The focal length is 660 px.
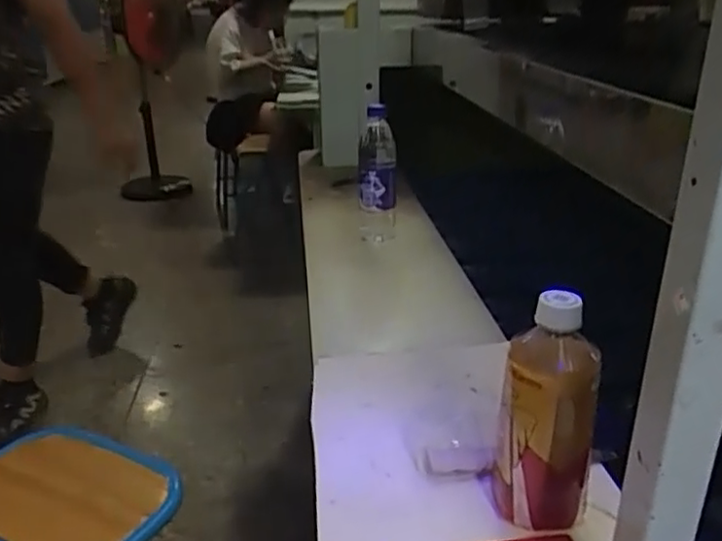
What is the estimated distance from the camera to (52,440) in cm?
99.2

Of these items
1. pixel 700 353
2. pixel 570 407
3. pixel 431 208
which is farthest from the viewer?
pixel 431 208

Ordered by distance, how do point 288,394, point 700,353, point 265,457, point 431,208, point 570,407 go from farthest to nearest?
point 288,394
point 265,457
point 431,208
point 570,407
point 700,353

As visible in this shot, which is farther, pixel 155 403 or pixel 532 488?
pixel 155 403

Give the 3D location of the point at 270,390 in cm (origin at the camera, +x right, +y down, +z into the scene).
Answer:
(-25.8, 34.1, 186.7)

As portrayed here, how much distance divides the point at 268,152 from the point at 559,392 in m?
2.462

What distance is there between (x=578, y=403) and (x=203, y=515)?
3.980ft

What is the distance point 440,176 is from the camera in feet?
4.360

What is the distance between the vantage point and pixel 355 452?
58.1 centimetres

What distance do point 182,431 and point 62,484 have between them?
872 mm

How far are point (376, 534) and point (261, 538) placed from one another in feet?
3.177

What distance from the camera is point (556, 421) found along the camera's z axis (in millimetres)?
462

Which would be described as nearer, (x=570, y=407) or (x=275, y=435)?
(x=570, y=407)

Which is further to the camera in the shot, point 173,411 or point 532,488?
point 173,411

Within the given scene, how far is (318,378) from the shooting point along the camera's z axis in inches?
27.63

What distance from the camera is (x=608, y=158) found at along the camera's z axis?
1115mm

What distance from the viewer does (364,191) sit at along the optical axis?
1041mm

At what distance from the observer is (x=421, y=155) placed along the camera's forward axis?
1.299 m

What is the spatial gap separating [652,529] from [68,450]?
0.861 metres

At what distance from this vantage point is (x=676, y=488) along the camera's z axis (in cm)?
34.0

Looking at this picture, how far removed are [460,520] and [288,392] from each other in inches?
53.21

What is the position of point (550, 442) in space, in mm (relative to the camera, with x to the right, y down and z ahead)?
(135, 123, 470)

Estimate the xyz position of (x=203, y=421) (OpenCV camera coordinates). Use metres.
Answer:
(-0.425, 0.409, 1.779)
